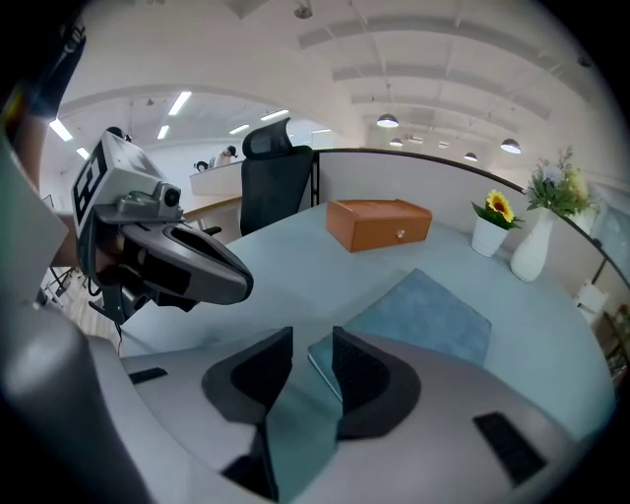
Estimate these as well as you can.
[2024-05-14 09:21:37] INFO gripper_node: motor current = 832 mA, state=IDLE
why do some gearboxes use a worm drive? A worm drive gives a large speed reduction in a compact space and often resists being driven backwards.
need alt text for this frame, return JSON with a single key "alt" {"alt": "Fisheye view from a gripper over a rounded table with flowers near a low partition in a bright office"}
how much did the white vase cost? Can't tell from a photo.
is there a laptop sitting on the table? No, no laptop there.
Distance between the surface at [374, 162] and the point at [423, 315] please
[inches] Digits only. 23.2
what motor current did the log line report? 832 mA
